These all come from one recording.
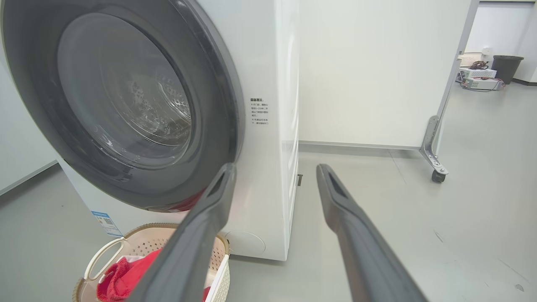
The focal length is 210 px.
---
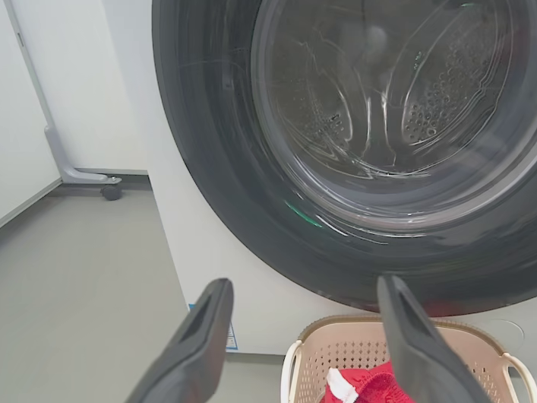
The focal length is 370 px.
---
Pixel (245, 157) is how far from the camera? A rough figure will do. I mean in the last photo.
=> about 0.41 m
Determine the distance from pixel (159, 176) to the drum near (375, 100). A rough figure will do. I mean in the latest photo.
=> about 0.26 m
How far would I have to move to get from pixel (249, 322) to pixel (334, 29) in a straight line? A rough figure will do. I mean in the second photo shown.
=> about 0.40 m
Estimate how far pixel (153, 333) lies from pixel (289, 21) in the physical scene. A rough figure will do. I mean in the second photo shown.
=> about 0.54 m
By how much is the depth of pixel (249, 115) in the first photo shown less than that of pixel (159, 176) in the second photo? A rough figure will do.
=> 0.13 m
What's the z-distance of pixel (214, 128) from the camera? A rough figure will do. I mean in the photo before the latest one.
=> about 0.30 m
